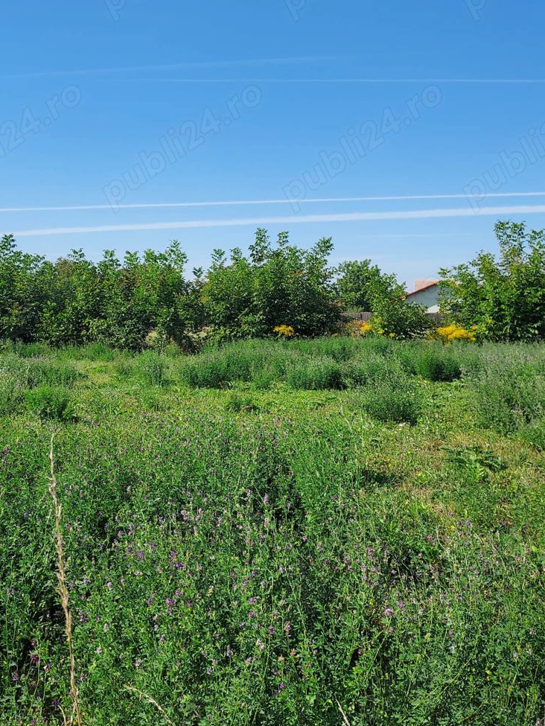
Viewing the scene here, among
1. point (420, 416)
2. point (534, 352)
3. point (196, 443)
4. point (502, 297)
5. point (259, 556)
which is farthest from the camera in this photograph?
point (502, 297)

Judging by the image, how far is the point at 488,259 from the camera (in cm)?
1766

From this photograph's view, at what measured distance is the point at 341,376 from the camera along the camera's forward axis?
38.5ft

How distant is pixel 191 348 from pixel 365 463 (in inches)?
490

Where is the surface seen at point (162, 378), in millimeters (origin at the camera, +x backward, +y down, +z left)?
(-11999, 328, 2267)

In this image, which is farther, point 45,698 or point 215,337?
point 215,337

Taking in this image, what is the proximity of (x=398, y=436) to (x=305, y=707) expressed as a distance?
5.74 metres

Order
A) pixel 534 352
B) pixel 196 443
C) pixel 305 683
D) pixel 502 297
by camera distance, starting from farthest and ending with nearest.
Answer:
pixel 502 297
pixel 534 352
pixel 196 443
pixel 305 683

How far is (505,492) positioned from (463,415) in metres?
3.38

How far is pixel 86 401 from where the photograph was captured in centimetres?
960

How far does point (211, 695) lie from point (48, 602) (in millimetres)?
1707

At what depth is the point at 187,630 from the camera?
275cm

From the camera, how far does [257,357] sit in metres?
13.2

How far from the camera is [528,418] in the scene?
8155mm

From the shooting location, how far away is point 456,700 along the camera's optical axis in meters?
2.42

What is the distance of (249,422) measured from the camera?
7690 mm

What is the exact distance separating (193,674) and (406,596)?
4.32ft

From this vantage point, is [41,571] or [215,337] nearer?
[41,571]

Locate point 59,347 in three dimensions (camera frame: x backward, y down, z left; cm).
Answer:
(-1794, -48, 658)

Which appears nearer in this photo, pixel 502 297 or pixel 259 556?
pixel 259 556

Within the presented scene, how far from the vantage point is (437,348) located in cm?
1378

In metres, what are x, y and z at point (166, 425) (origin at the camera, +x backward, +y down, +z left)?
(-7.09, 0.77, 1.30)

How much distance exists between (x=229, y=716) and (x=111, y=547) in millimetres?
2333
